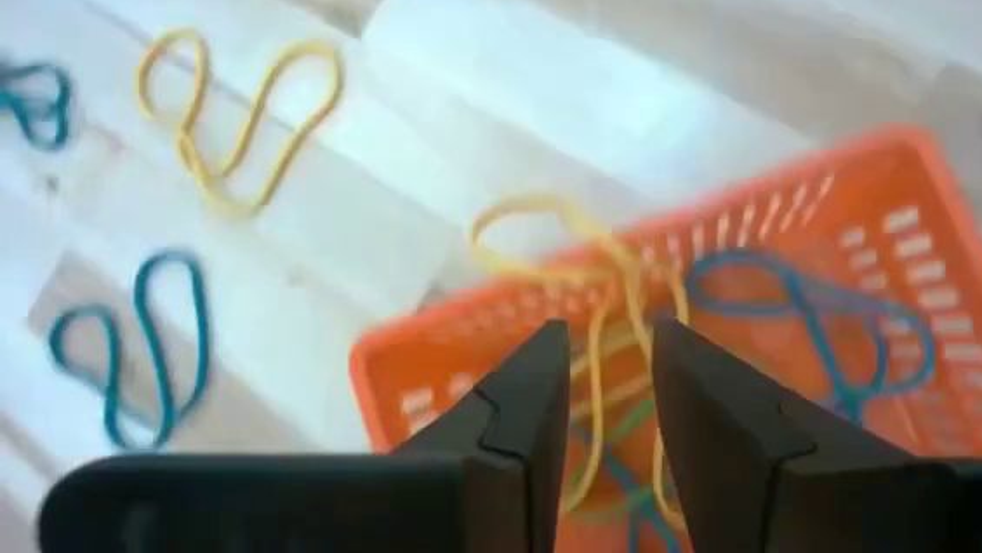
In the left-right direction, how far is the orange bin located at (904, 258) from the fingers? Use mm.
Right by 87 millimetres.
What distance along the pointing axis separates the jaws from the orange bin located at (904, 258)? Use mm.
52 millimetres.
